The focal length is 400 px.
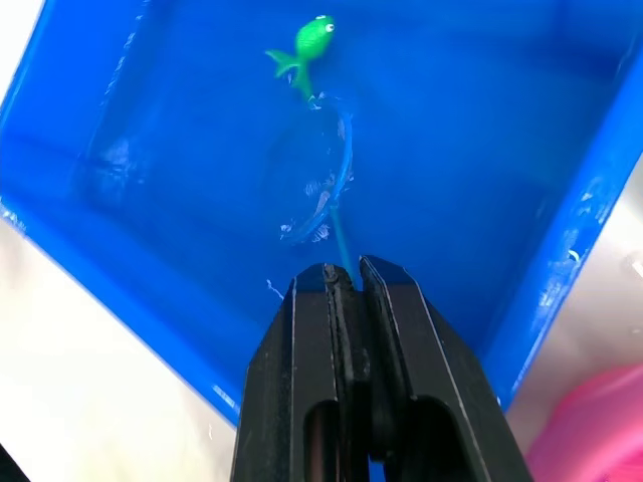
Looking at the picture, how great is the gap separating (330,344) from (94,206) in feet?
0.726

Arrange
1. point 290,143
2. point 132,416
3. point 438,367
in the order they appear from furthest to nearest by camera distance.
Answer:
point 132,416 > point 290,143 > point 438,367

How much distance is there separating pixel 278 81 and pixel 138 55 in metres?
0.118

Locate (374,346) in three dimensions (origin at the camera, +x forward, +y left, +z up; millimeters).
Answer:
(66, -9, -18)

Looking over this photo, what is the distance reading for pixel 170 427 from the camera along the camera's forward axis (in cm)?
22.7

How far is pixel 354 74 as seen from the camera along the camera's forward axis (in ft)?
0.549

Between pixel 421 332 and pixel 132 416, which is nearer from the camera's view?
pixel 421 332

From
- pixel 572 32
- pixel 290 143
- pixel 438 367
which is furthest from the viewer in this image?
pixel 290 143

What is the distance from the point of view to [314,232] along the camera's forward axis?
0.539 feet

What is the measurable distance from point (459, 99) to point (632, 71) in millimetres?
66

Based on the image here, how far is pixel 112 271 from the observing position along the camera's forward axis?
161 mm

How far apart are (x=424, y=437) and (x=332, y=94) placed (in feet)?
0.477

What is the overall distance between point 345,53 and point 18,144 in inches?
7.35

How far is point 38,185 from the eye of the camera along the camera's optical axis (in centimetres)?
22.3

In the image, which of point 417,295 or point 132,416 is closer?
point 417,295

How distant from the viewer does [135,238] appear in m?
0.217

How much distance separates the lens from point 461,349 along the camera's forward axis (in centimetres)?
6.3

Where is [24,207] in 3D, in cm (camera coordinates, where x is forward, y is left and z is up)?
(19.2, 14.8, 1.6)

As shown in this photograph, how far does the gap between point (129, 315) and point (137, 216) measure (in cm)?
9.6

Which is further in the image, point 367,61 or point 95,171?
point 95,171

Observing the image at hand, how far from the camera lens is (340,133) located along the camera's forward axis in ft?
0.543

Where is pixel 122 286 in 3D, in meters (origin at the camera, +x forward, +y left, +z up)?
(0.151, 0.077, -0.019)

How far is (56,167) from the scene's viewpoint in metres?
0.232
